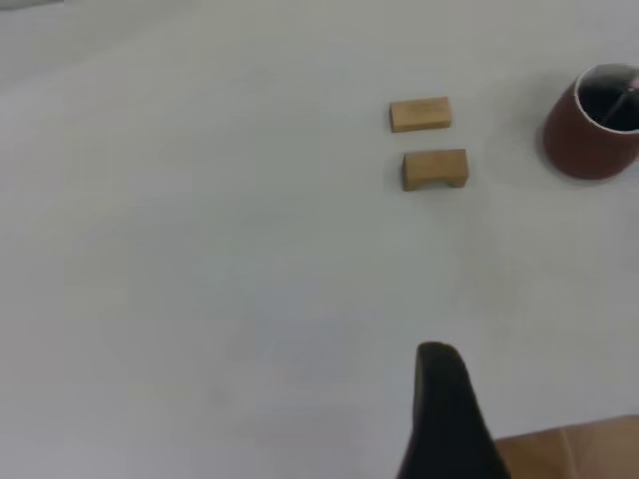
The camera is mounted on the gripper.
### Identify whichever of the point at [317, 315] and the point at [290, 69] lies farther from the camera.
The point at [290, 69] is more distant.

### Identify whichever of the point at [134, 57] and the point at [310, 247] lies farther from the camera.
The point at [134, 57] is more distant.

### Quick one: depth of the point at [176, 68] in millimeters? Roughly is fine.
It's 693 millimeters away.

